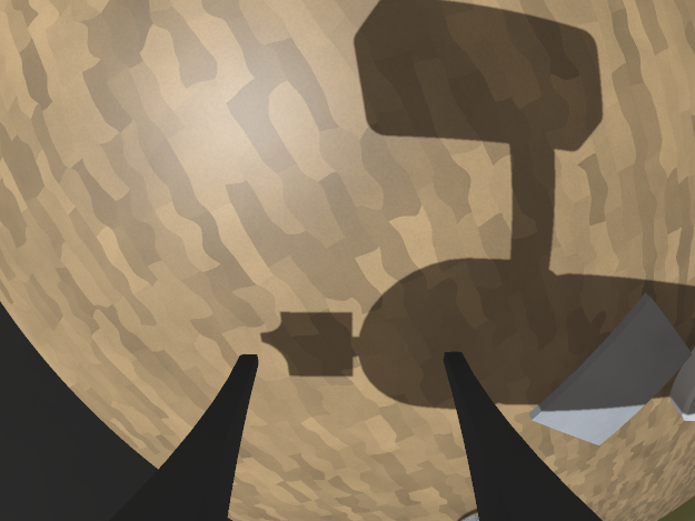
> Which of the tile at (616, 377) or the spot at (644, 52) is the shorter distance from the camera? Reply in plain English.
The spot at (644, 52) is nearer the lens.
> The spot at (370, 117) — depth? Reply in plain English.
The spot at (370, 117) sits about 3.9 inches away.
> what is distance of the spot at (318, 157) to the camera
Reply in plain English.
I'd say 4.1 inches.
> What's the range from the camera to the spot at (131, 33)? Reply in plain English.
That's 3.3 inches.
